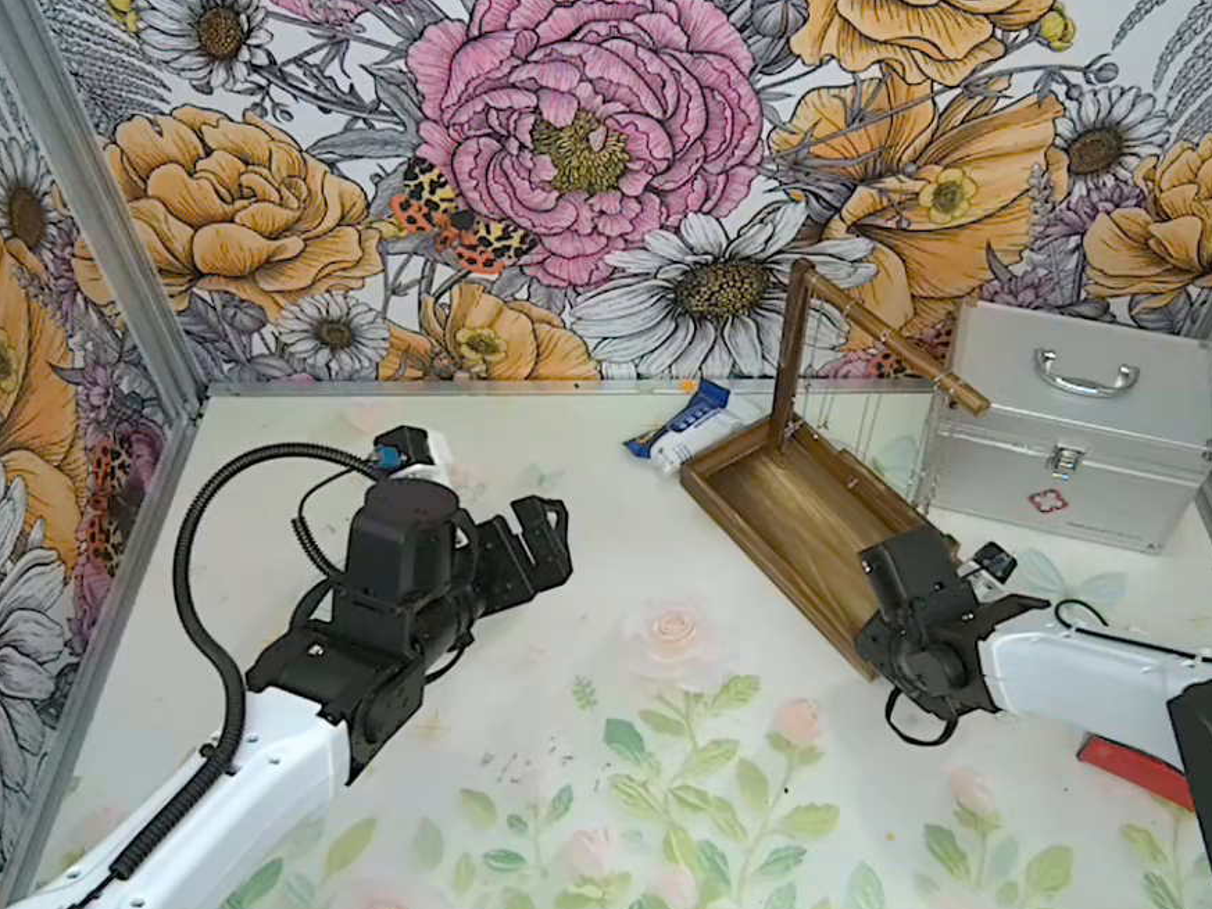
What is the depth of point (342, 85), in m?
0.991
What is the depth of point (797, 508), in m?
1.132
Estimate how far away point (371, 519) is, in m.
0.611
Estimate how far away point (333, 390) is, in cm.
128.7
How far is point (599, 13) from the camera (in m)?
0.938
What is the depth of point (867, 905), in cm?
86.5
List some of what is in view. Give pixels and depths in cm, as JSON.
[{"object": "white blue toothpaste tube", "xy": [692, 426], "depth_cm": 115.8}]
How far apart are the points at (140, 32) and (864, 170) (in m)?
0.687
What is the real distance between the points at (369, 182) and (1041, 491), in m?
0.749
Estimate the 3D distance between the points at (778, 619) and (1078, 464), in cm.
32.7
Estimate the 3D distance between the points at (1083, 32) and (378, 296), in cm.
75.8
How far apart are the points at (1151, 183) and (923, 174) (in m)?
0.234
